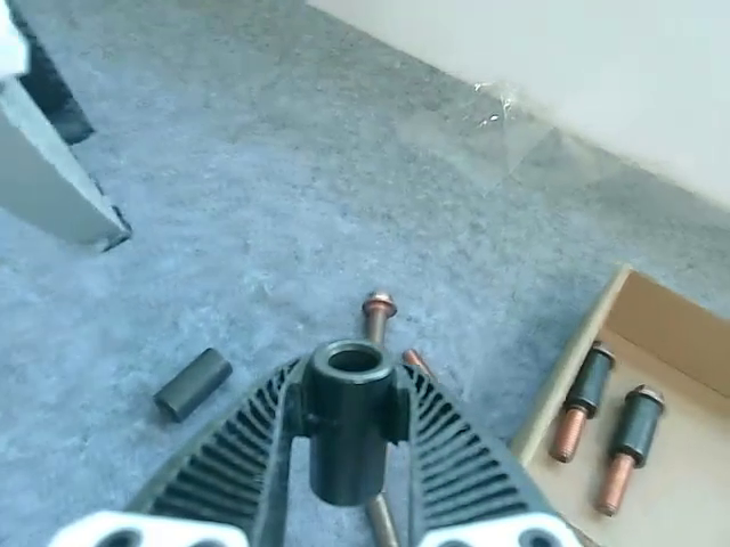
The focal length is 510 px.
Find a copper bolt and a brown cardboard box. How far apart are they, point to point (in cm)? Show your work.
Copper bolt: at (572, 426), depth ≈ 26.3 cm
Brown cardboard box: at (670, 344), depth ≈ 30.4 cm
Difference across the image ≈ 8.1 cm
Depth difference = 30.4 - 26.3 = 4.1 cm
Distance = sqrt(difference across the image^2 + depth difference^2) = sqrt(8.1^2 + 4.1^2) = 9.1 cm
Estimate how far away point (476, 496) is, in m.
0.08
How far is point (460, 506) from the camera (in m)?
0.08
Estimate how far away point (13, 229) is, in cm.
30.0
